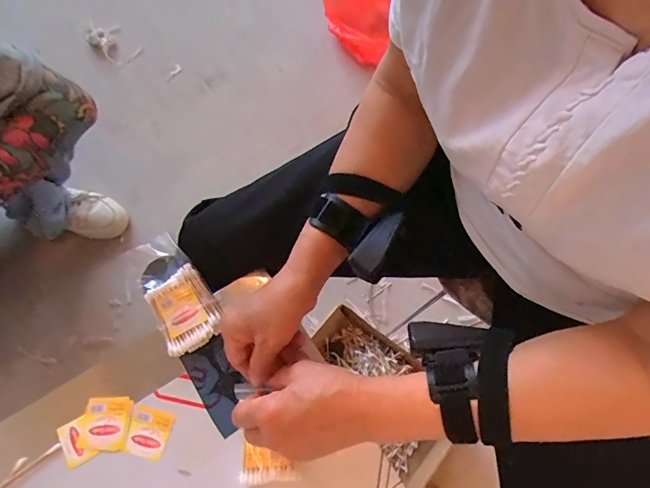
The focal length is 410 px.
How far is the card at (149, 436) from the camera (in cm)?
40.2
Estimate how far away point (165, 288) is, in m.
0.426
